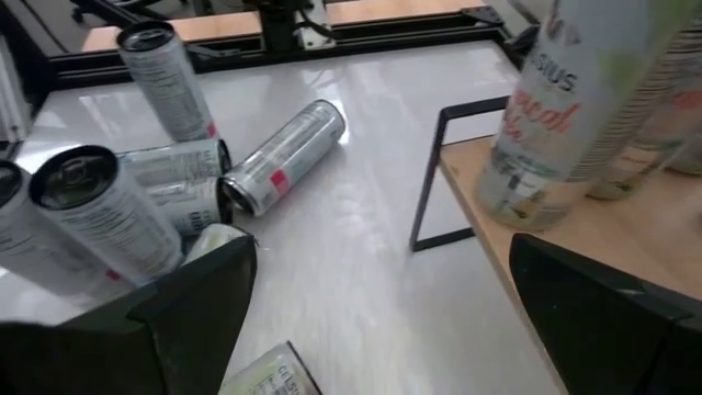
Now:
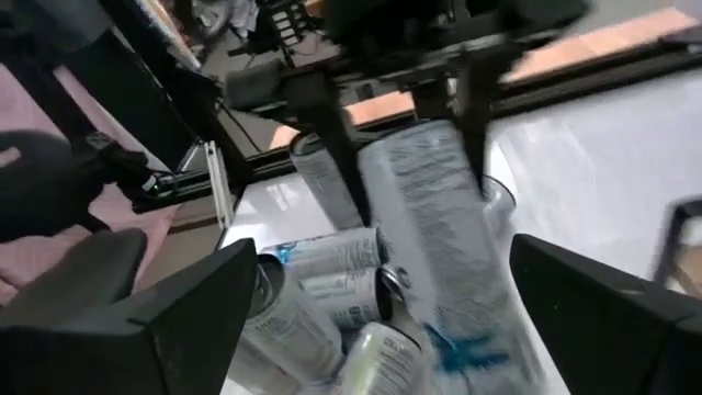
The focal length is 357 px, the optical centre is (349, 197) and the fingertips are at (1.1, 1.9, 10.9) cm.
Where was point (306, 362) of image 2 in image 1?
[141, 261]
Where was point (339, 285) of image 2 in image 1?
[178, 192]
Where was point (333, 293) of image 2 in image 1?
[172, 200]
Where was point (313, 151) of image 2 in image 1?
[150, 49]
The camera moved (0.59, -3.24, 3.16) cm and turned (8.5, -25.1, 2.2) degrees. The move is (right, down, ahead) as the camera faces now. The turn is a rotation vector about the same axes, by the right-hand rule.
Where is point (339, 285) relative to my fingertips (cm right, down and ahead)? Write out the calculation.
Match in image 1: (178, 192)
Lens distortion: small
Without the rotation = (178, 192) rotated by (-8.5, 25.1, -2.2) degrees = (346, 247)
Disparity in y = 247 - 285 = -38 px
Pixels from centre = 247 - 197 = 50 px
Depth = (focal length · move down - pixels from centre · move ahead) / disparity = (357 · (-3.24) - 50 · 3.16) / (-38) = (-1156.68 - 158) / (-38) = -1314.68 / (-38) = 34.6 cm
Right of the camera = (x - centre x) · depth / focal length = (339 - 349) · 34.6 / 357 = -1.0 cm
Down from the camera = (y - centre y) · depth / focal length = (285 - 197) · 34.6 / 357 = 8.5 cm
From the fingertips = (right, down, depth) - fingertips = (-1.0, 8.5, 34.6) - (1.1, 1.9, 10.9) = (-2.1, 6.6, 23.7) cm
Would closing now pinch that exact spot? no
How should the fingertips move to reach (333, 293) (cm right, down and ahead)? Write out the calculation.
Match in image 1: (172, 200)
Lens distortion: small
Without the rotation = (172, 200) rotated by (-8.5, 25.1, -2.2) degrees = (341, 254)
Disparity in y = 254 - 293 = -39 px
Pixels from centre = 254 - 197 = 57 px
Depth = (focal length · move down - pixels from centre · move ahead) / disparity = (357 · (-3.24) - 57 · 3.16) / (-39) = (-1156.68 - 180.12) / (-39) = -1336.8 / (-39) = 34.3 cm
Right of the camera = (x - centre x) · depth / focal length = (333 - 349) · 34.3 / 357 = -1.5 cm
Down from the camera = (y - centre y) · depth / focal length = (293 - 197) · 34.3 / 357 = 9.2 cm
From the fingertips = (right, down, depth) - fingertips = (-1.5, 9.2, 34.3) - (1.1, 1.9, 10.9) = (-2.6, 7.3, 23.4) cm
Would closing now pinch that exact spot? no
